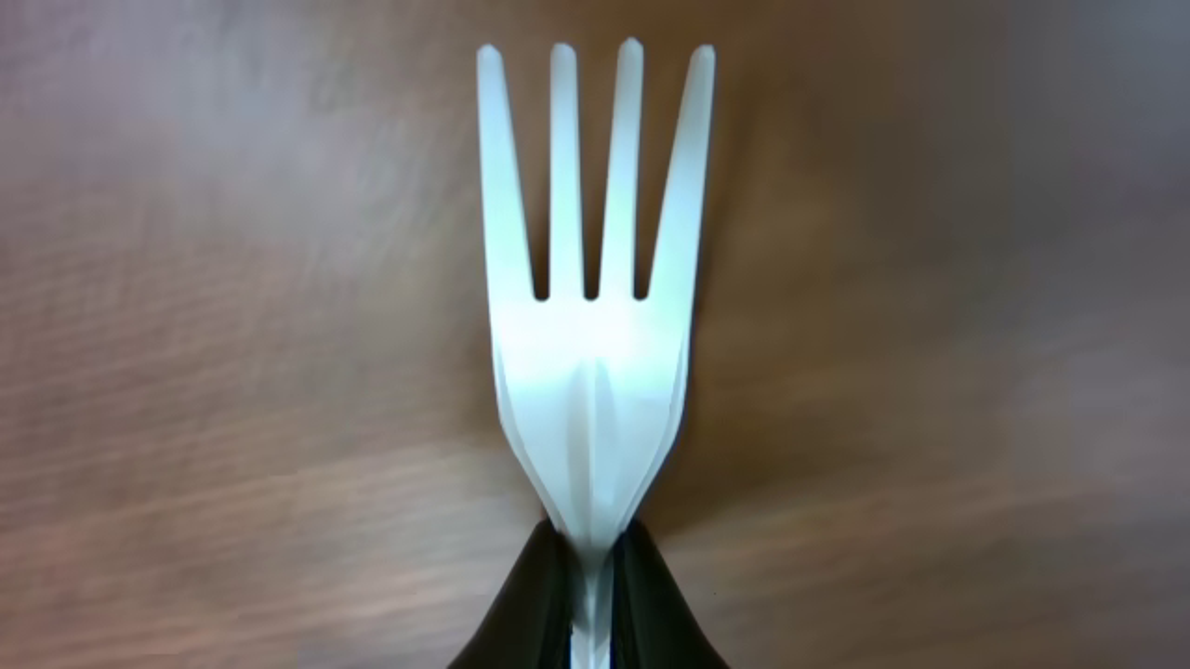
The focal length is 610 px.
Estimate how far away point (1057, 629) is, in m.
0.10
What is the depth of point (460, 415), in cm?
9.3
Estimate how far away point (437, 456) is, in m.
0.10
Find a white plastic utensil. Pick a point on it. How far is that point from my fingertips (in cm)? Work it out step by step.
Where the fingertips would meet: at (590, 549), depth: about 9.5 cm
White plastic utensil: at (588, 354), depth: about 8.8 cm
Forward = object depth - fingertip depth = 8.8 - 9.5 = -0.7 cm
Right of the fingertips: about 0.0 cm
Down from the fingertips: about -3.1 cm
Distance = sqrt(forward^2 + right^2 + down^2) = sqrt((-0.7)^2 + 0.0^2 + (-3.1)^2) = 3.2 cm
